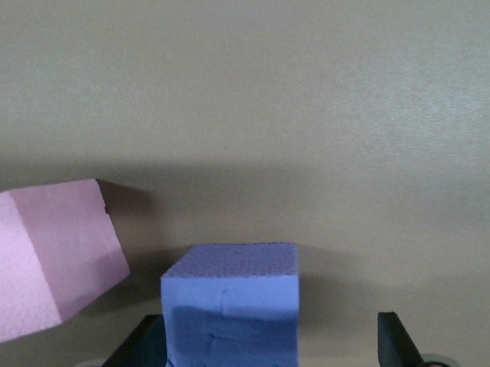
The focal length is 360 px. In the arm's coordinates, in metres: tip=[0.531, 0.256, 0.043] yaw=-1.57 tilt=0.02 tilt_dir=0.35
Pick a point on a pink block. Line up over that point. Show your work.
Pink block: pixel (61, 258)
Where the gripper would land: (272, 318)
Gap right in the image ≈ -0.096 m
Gap up in the image ≈ 0.028 m
Image right, in the arm's axes = (cos(yaw), sin(yaw)) = (cos(-1.57), sin(-1.57)) = (0.001, -1.000)
Image up, in the arm's axes = (-sin(yaw), cos(yaw)) = (1.000, 0.001)
Move = gap right × image right + gap up × image up = -0.096 × (0.001, -1.000) + 0.028 × (1.000, 0.001) = (0.028, 0.096) m
Target = tip + move = (0.531, 0.256) + (0.028, 0.096) = (0.559, 0.352) m
Length of the move = √(0.028² + 0.096²) = 0.100 m
Lined up already (within 0.02 m)? 0.100 ≥ 0.02, so no
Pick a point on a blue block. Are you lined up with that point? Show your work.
Blue block: pixel (229, 295)
Where the gripper would land: (272, 318)
Gap right in the image ≈ -0.018 m
Gap up in the image ≈ 0.014 m
Image right, in the arm's axes = (cos(yaw), sin(yaw)) = (cos(-1.57), sin(-1.57)) = (0.001, -1.000)
Image up, in the arm's axes = (-sin(yaw), cos(yaw)) = (1.000, 0.001)
Move = gap right × image right + gap up × image up = -0.018 × (0.001, -1.000) + 0.014 × (1.000, 0.001) = (0.014, 0.018) m
Target = tip + move = (0.531, 0.256) + (0.014, 0.018) = (0.545, 0.274) m
Length of the move = √(0.014² + 0.018²) = 0.023 m
Lined up (within 0.02 m)? 0.023 ≥ 0.02, so no
